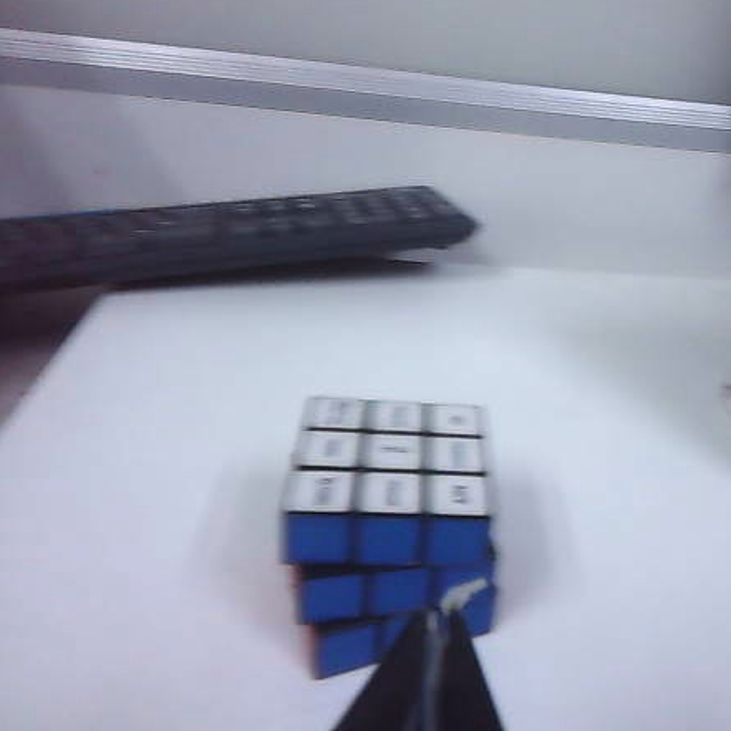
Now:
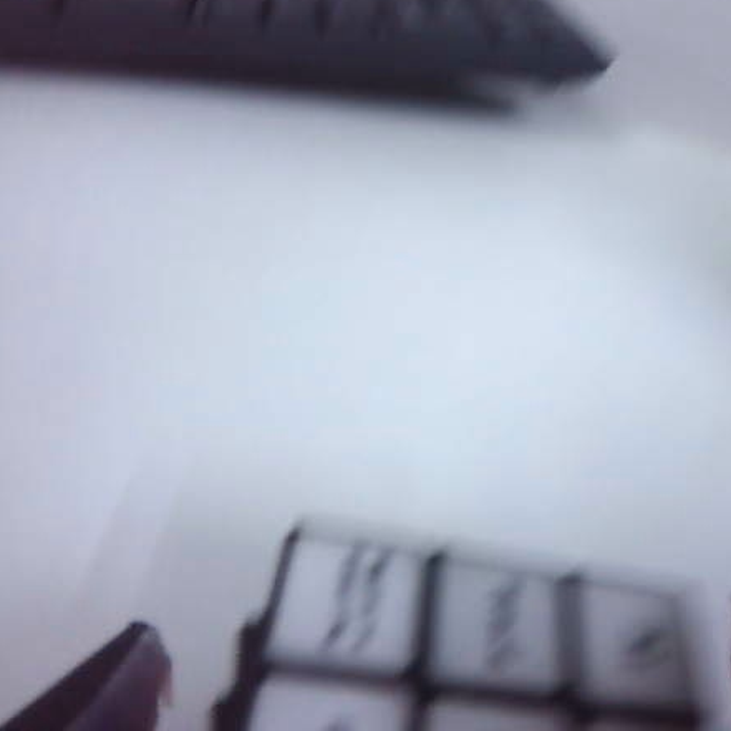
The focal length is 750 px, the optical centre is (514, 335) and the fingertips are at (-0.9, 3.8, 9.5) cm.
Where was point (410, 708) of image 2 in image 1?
[361, 435]
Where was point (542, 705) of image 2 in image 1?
[415, 434]
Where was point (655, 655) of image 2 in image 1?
[463, 421]
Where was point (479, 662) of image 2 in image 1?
[389, 425]
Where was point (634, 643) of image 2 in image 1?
[454, 419]
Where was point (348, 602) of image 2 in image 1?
[333, 413]
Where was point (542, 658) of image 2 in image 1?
[415, 424]
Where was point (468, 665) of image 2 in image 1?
[384, 426]
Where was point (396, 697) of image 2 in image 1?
[356, 433]
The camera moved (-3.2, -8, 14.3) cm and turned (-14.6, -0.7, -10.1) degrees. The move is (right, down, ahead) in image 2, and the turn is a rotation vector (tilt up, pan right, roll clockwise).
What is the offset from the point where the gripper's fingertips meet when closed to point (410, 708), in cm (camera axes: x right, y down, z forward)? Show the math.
Match in image 1: (361, 435)
Lens distortion: small
Corrected for the turn = (361, 435) rotated by (14.6, 0.7, 10.1) degrees = (372, 216)
Shift in y = 216 − 708 = -492 px
Pixels from centre = 216 − 335 = -119 px
Depth = (focal length × move down − pixels from centre × move ahead) ÷ shift = (750 × (-8) − (-119) × 14.3) ÷ (-492) = (-6000 − (-1701.7)) ÷ (-492) = -4298.3 ÷ (-492) = 8.7 cm
Right of the camera = (x − centre x) × depth ÷ focal length = (410 − 514) × 8.7 ÷ 750 = -1.2 cm
Down from the camera = (y − centre y) × depth ÷ focal length = (708 − 335) × 8.7 ÷ 750 = 4.3 cm
From the fingertips = (right, down, depth) − fingertips = (-1.2, 4.3, 8.7) − (-0.9, 3.8, 9.5) = (-0.3, 0.5, -0.8) cm
Between the fingers? yes
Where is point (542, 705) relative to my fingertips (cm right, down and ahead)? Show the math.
Match in image 1: (415, 434)
Lens distortion: small
Corrected for the turn = (415, 434) rotated by (14.6, 0.7, 10.1) degrees = (425, 225)
Shift in y = 225 − 705 = -480 px
Pixels from centre = 225 − 335 = -110 px
Depth = (focal length × move down − pixels from centre × move ahead) ÷ shift = (750 × (-8) − (-110) × 14.3) ÷ (-480) = (-6000 − (-1573)) ÷ (-480) = -4427 ÷ (-480) = 9.2 cm
Right of the camera = (x − centre x) × depth ÷ focal length = (542 − 514) × 9.2 ÷ 750 = 0.3 cm
Down from the camera = (y − centre y) × depth ÷ focal length = (705 − 335) × 9.2 ÷ 750 = 4.5 cm
From the fingertips = (right, down, depth) − fingertips = (0.3, 4.5, 9.2) − (-0.9, 3.8, 9.5) = (1.2, 0.7, -0.3) cm
Between the fingers? yes
